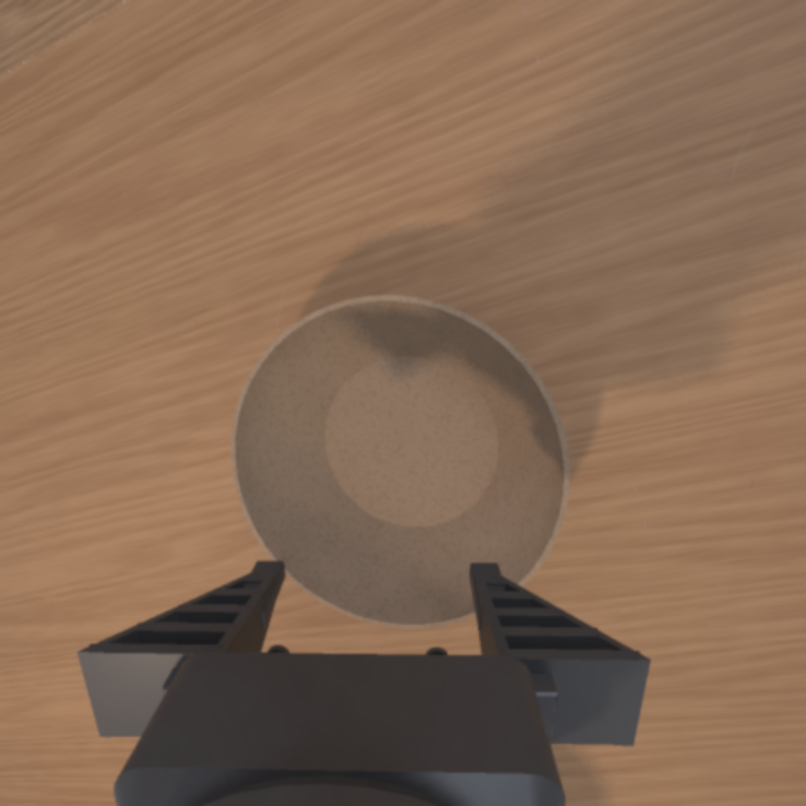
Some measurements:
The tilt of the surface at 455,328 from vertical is 27°.
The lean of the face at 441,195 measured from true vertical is 90°.
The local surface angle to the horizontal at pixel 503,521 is 55°.
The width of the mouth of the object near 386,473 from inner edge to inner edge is 14.2 centimetres.
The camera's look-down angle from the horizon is 73°.
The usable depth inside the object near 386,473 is 4.4 centimetres.
